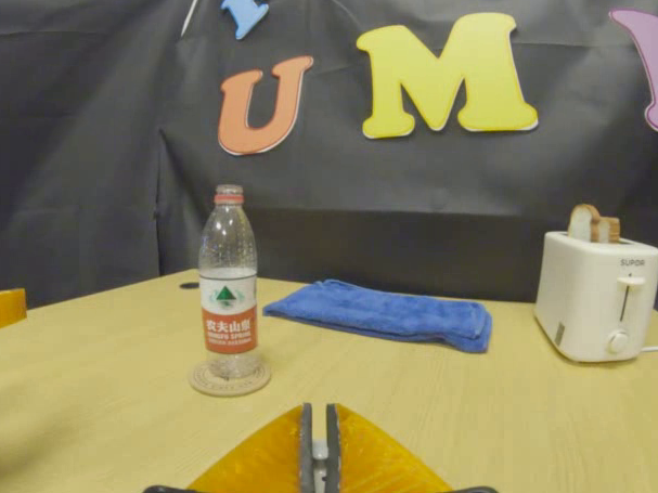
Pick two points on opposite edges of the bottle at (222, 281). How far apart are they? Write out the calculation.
True size ≈ 5.6 cm
Edge pixels: (200, 282), (255, 280)
Size in pixels = √((255 − 200)² + (282 − 280)²) = 55 px
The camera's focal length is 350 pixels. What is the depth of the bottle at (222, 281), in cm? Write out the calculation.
Depth = focal length × true size ÷ size in pixels = 350 × 5.6 ÷ 55 = 35.6 cm
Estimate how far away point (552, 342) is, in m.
0.398
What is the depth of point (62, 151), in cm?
74.0
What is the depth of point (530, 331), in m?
0.451
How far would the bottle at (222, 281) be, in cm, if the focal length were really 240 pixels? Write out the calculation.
Depth = focal length × true size ÷ size in pixels = 240 × 5.6 ÷ 55 = 24.4 cm
